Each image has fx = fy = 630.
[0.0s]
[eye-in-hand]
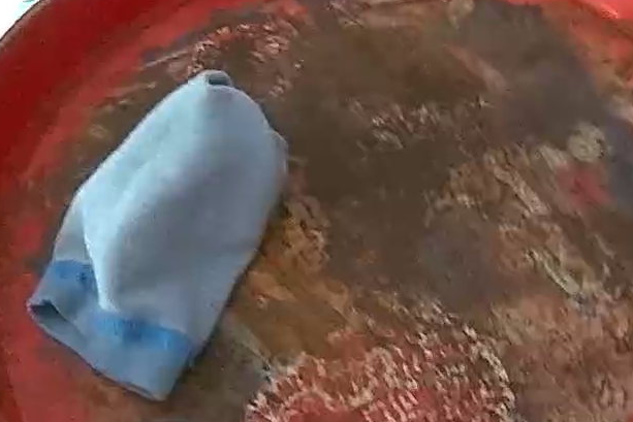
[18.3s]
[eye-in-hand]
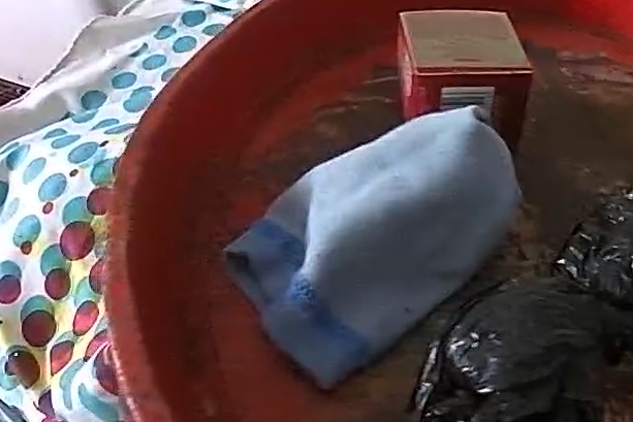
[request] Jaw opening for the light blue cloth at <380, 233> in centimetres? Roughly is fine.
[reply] about 6cm
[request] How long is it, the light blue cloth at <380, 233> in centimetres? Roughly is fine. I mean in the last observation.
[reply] about 10cm
